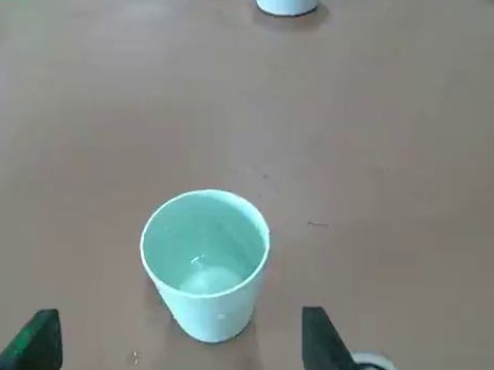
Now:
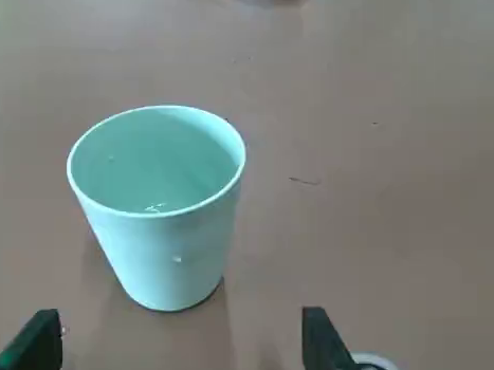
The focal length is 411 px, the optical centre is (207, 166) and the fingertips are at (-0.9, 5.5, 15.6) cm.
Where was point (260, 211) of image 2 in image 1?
[283, 254]
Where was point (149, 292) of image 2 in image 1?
[200, 332]
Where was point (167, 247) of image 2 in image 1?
[215, 310]
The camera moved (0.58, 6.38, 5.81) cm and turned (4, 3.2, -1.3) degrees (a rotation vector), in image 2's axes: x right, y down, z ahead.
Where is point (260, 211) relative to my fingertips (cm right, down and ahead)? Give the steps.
In image 1: (283, 254)
Lens distortion: small
With the camera's turn undone = (283, 254) rotated by (-4, -3.2, 1.3) degrees = (258, 285)
Disparity in y = 285 − 211 = 74 px
Pixels from centre = 285 − 166 = 119 px
Depth = (focal length × move down − pixels from centre × move ahead) ÷ disparity = (411 × 6.38 − 119 × 5.81) ÷ 74 = (2622.18 − 691.39) ÷ 74 = 1930.79 ÷ 74 = 26.1 cm
Right of the camera = (x − centre x) × depth ÷ focal length = (260 − 207) × 26.1 ÷ 411 = 3.4 cm
Down from the camera = (y − centre y) × depth ÷ focal length = (211 − 166) × 26.1 ÷ 411 = 2.9 cm
Offset = (right, down, depth) − fingertips = (3.4, 2.9, 26.1) − (-0.9, 5.5, 15.6) = (4.3, -2.6, 10.5) cm
Would closing now pinch that exact spot? no
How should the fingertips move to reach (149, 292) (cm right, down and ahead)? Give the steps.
In image 1: (200, 332)
Lens distortion: small
With the camera's turn undone = (200, 332) rotated by (-4, -3.2, 1.3) degrees = (172, 366)
Disparity in y = 366 − 292 = 74 px
Pixels from centre = 366 − 166 = 200 px
Depth = (focal length × move down − pixels from centre × move ahead) ÷ disparity = (411 × 6.38 − 200 × 5.81) ÷ 74 = (2622.18 − 1162) ÷ 74 = 1460.18 ÷ 74 = 19.7 cm
Right of the camera = (x − centre x) × depth ÷ focal length = (149 − 207) × 19.7 ÷ 411 = -2.8 cm
Down from the camera = (y − centre y) × depth ÷ focal length = (292 − 166) × 19.7 ÷ 411 = 6.0 cm
Offset = (right, down, depth) − fingertips = (-2.8, 6.0, 19.7) − (-0.9, 5.5, 15.6) = (-1.9, 0.5, 4.1) cm
Would closing now pinch that exact spot? no
